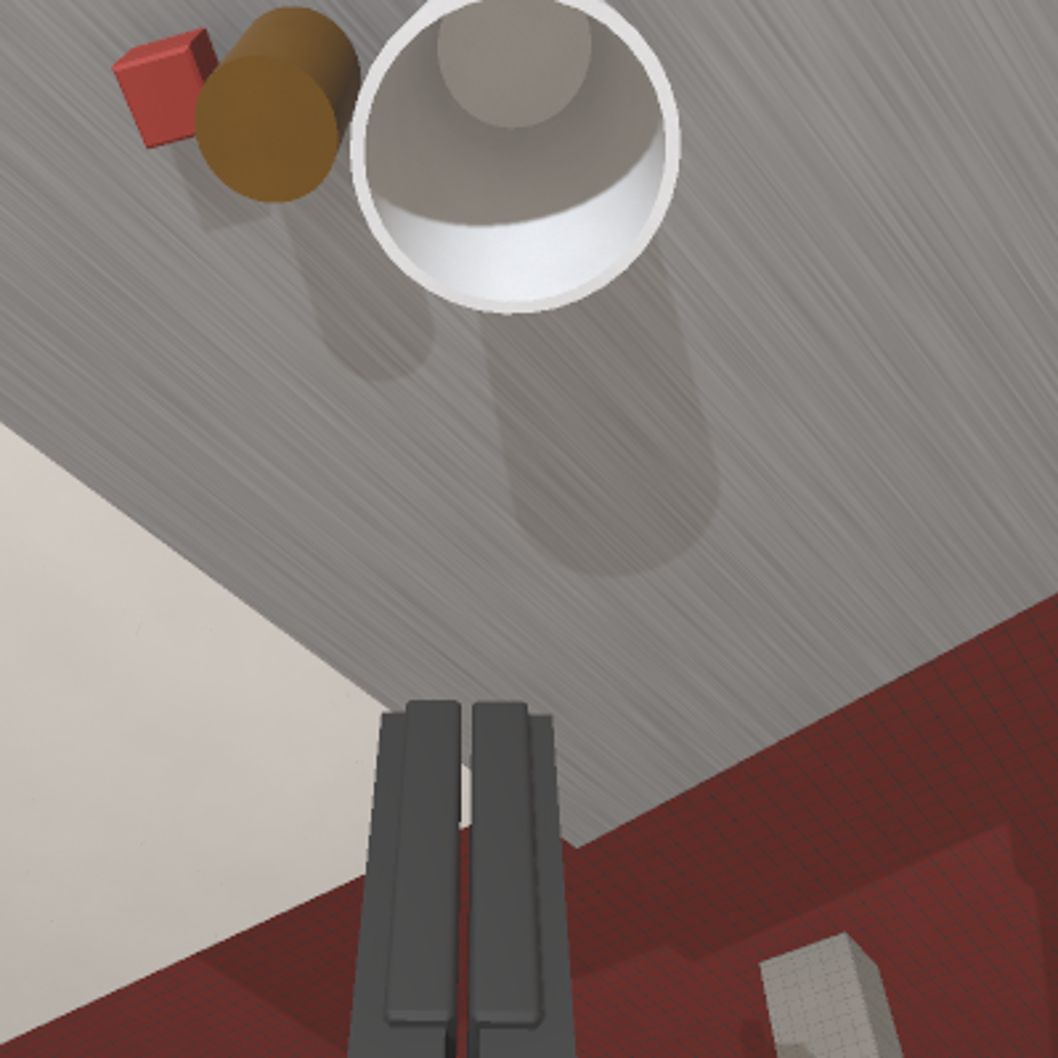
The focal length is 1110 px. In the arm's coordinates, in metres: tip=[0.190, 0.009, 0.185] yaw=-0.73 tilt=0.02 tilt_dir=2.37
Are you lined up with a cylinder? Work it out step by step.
Cylinder: pixel (279, 104)
Spot straight below the gripper: (496, 84)
Error right in the image ≈ -0.053 m
Error up in the image ≈ 0.008 m
Image right, in the arm's axes = (cos(yaw), sin(yaw)) = (cos(-0.73), sin(-0.73)) = (0.745, -0.667)
Image up, in the arm's axes = (-sin(yaw), cos(yaw)) = (0.667, 0.745)
Move = error right × image right + error up × image up = -0.053 × (0.745, -0.667) + 0.008 × (0.667, 0.745) = (-0.034, 0.041) m
Target = tip + move = (0.190, 0.009) + (-0.034, 0.041) = (0.156, 0.050) m
Distance to move = √((-0.034)² + 0.041²) = 0.053 m
Lined up (within 0.02 m)? 0.053 ≥ 0.02, so no
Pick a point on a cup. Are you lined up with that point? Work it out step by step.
Cup: pixel (515, 139)
Spot straight below the gripper: (496, 84)
Error right in the image ≈ 0.006 m
Error up in the image ≈ -0.012 m
Image right, in the arm's axes = (cos(yaw), sin(yaw)) = (cos(-0.73), sin(-0.73)) = (0.745, -0.667)
Image up, in the arm's axes = (-sin(yaw), cos(yaw)) = (0.667, 0.745)
Move = error right × image right + error up × image up = 0.006 × (0.745, -0.667) + (-0.012) × (0.667, 0.745) = (-0.004, -0.013) m
Target = tip + move = (0.190, 0.009) + (-0.004, -0.013) = (0.186, -0.004) m
Distance to move = √((-0.004)² + (-0.013)²) = 0.014 m
Lined up (within 0.02 m)? 0.014 < 0.02, so yes
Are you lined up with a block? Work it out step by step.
Block: pixel (165, 86)
Spot straight below the gripper: (496, 84)
Error right in the image ≈ -0.089 m
Error up in the image ≈ 0.004 m
Image right, in the arm's axes = (cos(yaw), sin(yaw)) = (cos(-0.73), sin(-0.73)) = (0.745, -0.667)
Image up, in the arm's axes = (-sin(yaw), cos(yaw)) = (0.667, 0.745)
Move = error right × image right + error up × image up = -0.089 × (0.745, -0.667) + 0.004 × (0.667, 0.745) = (-0.064, 0.062) m
Target = tip + move = (0.190, 0.009) + (-0.064, 0.062) = (0.126, 0.071) m
Distance to move = √((-0.064)² + 0.062²) = 0.089 m
Lined up (within 0.02 m)? 0.089 ≥ 0.02, so no
